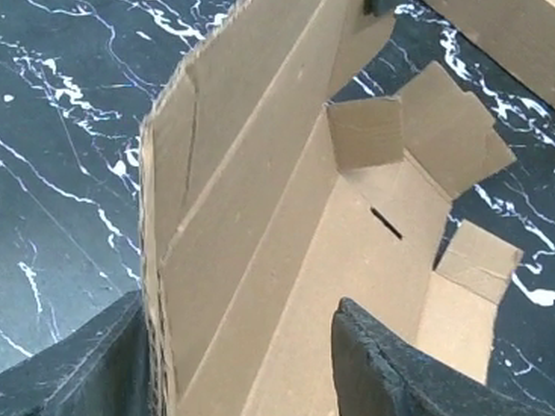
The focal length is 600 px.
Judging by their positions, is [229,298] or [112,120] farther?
[112,120]

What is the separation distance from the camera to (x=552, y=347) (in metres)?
0.379

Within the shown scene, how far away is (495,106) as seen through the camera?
1.607 feet

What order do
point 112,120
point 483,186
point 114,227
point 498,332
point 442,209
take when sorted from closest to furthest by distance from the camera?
point 114,227, point 112,120, point 498,332, point 442,209, point 483,186

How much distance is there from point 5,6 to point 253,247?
241mm

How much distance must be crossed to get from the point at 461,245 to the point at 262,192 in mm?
210

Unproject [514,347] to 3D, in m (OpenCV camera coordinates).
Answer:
(0.146, 0.086, 0.368)

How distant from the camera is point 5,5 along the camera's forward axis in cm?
36.0

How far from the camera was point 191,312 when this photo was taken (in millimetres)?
179

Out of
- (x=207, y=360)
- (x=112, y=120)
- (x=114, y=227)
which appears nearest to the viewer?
(x=207, y=360)

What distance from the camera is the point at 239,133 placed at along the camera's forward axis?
6.54 inches

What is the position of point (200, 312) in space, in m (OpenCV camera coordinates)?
(-0.025, 0.034, 0.189)

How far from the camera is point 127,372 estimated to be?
119 mm

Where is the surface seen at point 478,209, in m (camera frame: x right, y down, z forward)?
(0.139, 0.001, 0.420)

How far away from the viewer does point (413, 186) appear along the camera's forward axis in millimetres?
388

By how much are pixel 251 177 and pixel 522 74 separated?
0.398 metres

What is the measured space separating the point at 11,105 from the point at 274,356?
0.200m

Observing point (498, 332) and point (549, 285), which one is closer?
point (498, 332)

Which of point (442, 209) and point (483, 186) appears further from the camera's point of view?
point (483, 186)

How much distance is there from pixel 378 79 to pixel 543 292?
19.1 centimetres

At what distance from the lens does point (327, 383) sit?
0.960 ft

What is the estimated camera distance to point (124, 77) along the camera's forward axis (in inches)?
14.35

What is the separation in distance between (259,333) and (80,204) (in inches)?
4.73
